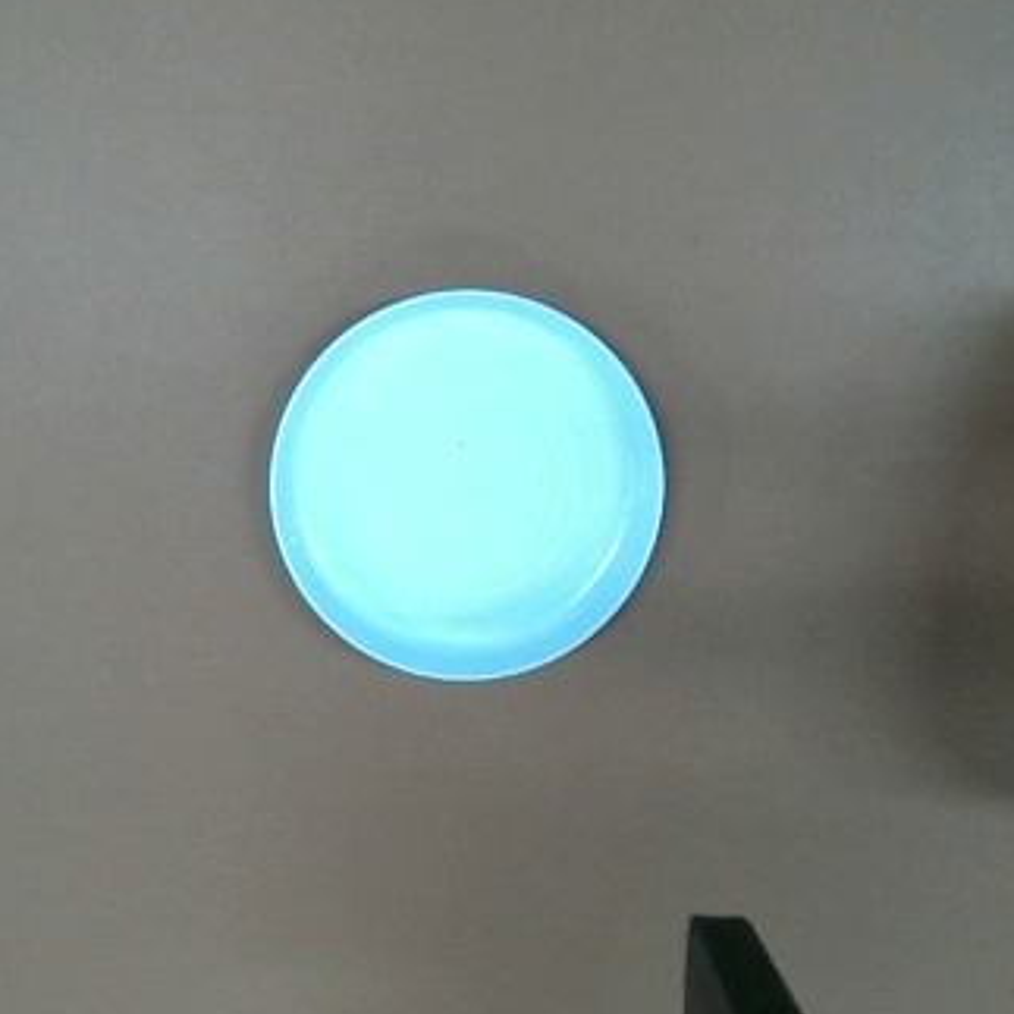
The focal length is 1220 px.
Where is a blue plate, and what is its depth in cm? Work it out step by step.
Position in the image: (466, 488)
Opposite edges: (328, 623), (604, 348)
Size in the image = sqrt((604 - 328)^2 + (623 - 348)^2) = 390 px
Physical size: about 18.6 cm
Depth = focal length * physical size / size in the image = 1220 * 18.6 / 390 = 58.2 cm
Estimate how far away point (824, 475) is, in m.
0.590
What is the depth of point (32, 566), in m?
0.604
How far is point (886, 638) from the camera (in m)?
0.603
